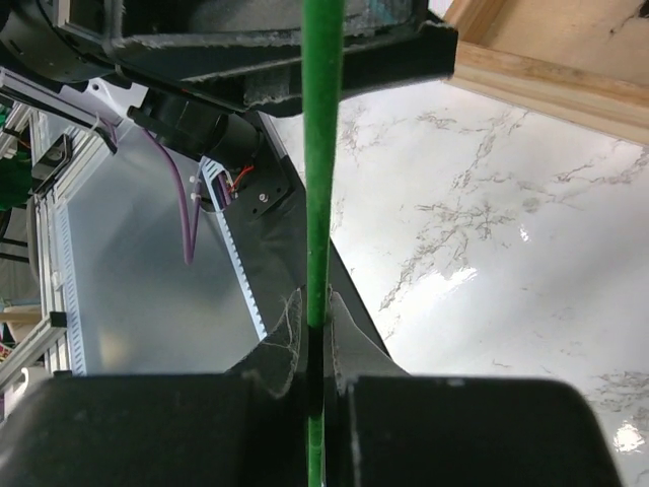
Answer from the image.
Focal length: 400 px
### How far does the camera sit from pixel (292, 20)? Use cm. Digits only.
9.6

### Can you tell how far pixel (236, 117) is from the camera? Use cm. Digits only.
46.2

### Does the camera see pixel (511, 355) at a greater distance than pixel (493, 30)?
no

